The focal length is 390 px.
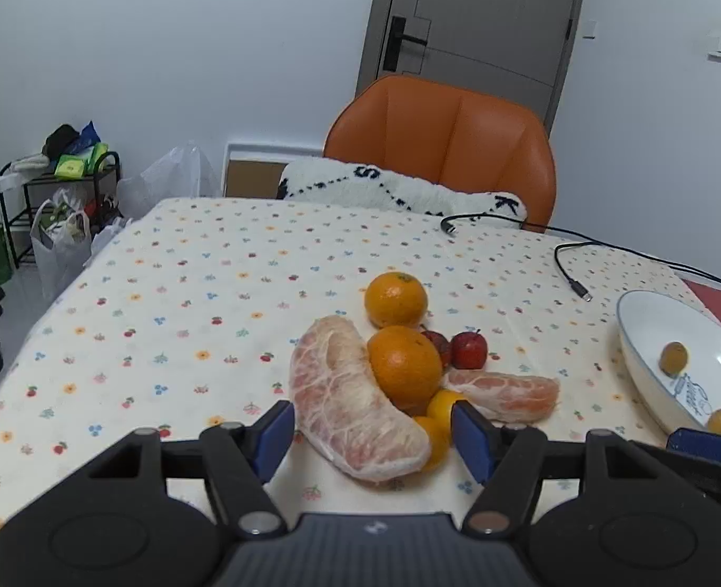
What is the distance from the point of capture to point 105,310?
21.7cm

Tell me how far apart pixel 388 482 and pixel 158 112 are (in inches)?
66.02

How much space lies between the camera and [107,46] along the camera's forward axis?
1.131m

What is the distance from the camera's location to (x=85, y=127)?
48.25 inches

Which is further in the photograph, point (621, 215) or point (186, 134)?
point (186, 134)

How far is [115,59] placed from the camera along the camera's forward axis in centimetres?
117.2

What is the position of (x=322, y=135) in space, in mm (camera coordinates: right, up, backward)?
(-156, 640, -1496)

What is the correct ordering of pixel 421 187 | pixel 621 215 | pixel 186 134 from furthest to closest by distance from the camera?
pixel 186 134 > pixel 621 215 > pixel 421 187

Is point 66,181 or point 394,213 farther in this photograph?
point 66,181

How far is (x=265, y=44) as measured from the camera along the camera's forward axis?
1262 millimetres

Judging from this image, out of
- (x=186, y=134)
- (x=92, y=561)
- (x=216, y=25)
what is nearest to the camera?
(x=92, y=561)

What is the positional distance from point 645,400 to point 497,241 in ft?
0.819

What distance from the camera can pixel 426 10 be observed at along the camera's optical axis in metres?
1.223

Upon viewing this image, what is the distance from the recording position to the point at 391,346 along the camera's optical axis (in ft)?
0.596

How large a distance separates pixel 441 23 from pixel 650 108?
84.3cm

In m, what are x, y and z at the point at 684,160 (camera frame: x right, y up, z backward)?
(0.944, 0.411, -0.810)

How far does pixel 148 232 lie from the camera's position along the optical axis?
311 millimetres

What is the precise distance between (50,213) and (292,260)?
1.512 meters

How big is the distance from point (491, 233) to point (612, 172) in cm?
109.7

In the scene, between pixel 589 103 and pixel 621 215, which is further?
pixel 589 103

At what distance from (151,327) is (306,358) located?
0.107 m

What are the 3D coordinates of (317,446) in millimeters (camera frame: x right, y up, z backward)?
(-19, -65, -158)

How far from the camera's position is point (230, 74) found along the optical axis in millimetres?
1308
